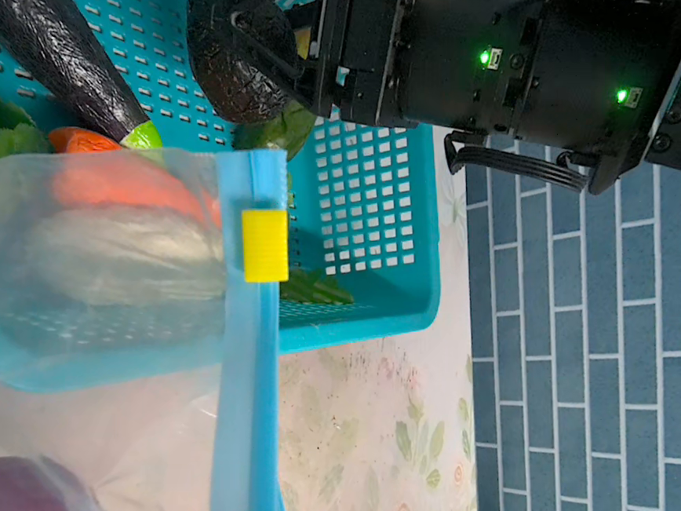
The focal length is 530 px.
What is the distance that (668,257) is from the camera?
0.70 m

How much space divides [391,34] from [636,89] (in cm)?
9.8

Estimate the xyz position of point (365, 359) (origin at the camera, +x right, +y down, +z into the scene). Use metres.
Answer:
(0.023, 0.102, 0.535)

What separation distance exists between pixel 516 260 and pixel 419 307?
0.44 meters

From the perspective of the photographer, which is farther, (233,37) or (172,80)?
(172,80)

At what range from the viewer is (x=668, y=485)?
66.8 cm

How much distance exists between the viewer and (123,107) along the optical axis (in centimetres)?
27.2

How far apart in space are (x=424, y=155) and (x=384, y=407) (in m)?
0.25

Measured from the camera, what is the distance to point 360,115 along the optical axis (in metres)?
0.26

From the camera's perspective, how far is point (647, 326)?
0.71m

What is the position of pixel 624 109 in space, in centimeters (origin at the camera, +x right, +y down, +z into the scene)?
(10.9, -5.0, 23.3)

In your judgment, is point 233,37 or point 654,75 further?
point 233,37

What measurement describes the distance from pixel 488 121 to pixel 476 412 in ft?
2.12

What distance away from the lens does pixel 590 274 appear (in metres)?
0.75

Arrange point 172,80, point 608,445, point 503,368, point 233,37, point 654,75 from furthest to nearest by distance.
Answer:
point 503,368 → point 608,445 → point 172,80 → point 233,37 → point 654,75

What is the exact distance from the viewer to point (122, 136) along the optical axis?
0.28 m

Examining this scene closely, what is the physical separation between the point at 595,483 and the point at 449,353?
27.3cm

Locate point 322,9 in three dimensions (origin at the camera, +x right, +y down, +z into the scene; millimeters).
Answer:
(-10, -93, 248)

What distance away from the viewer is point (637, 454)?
692 mm

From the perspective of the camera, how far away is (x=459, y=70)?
0.25m

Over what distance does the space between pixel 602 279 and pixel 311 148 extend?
0.48 metres

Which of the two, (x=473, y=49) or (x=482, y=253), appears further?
(x=482, y=253)

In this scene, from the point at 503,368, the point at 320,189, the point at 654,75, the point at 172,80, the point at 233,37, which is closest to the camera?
the point at 654,75
